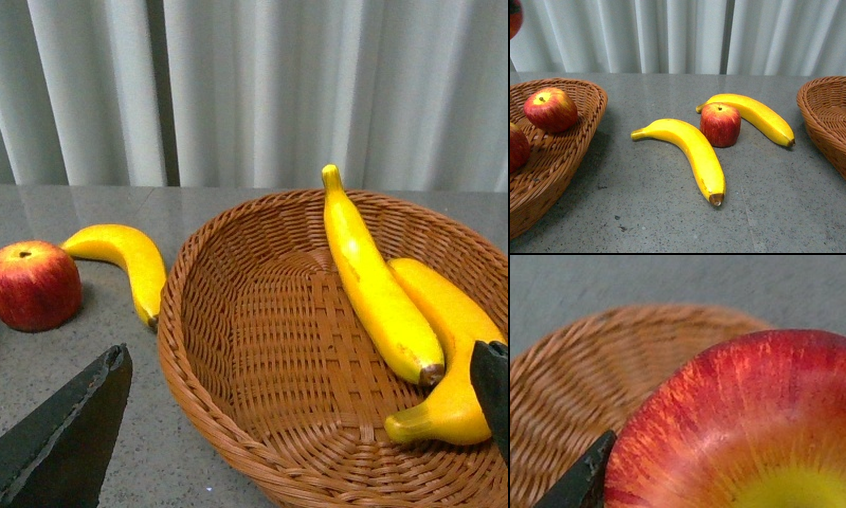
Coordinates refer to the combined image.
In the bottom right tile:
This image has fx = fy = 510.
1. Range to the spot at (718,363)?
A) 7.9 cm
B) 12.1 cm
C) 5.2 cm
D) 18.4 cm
A) 7.9 cm
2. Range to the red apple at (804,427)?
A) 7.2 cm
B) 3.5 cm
A) 7.2 cm
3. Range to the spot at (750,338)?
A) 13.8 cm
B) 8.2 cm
B) 8.2 cm
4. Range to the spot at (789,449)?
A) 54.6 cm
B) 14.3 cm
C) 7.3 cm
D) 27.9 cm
C) 7.3 cm
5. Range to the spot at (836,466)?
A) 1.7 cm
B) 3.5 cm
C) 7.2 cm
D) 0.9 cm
C) 7.2 cm
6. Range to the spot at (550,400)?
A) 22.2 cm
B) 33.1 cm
B) 33.1 cm
